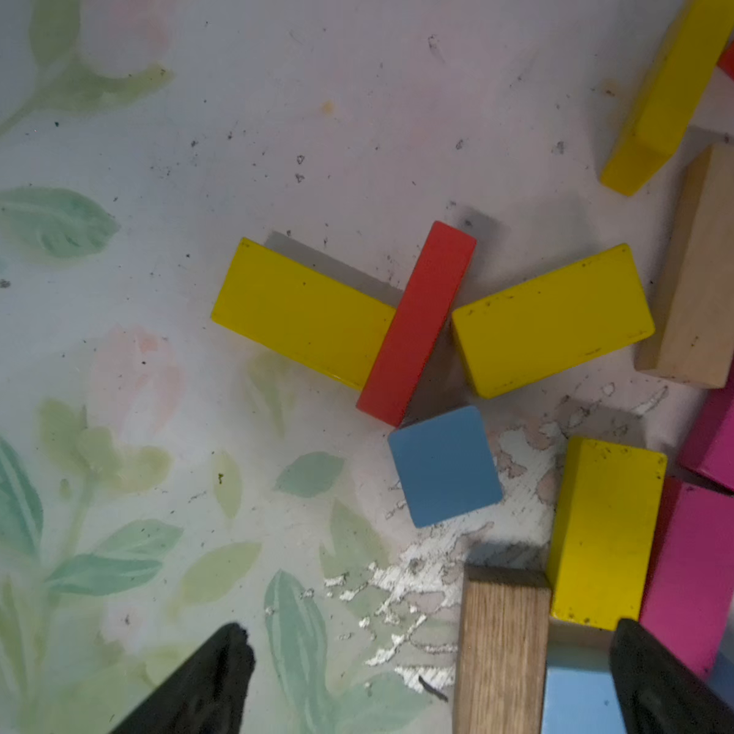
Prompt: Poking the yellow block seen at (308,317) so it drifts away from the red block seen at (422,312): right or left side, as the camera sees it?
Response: Right

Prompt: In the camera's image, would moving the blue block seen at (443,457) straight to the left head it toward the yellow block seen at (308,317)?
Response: Yes

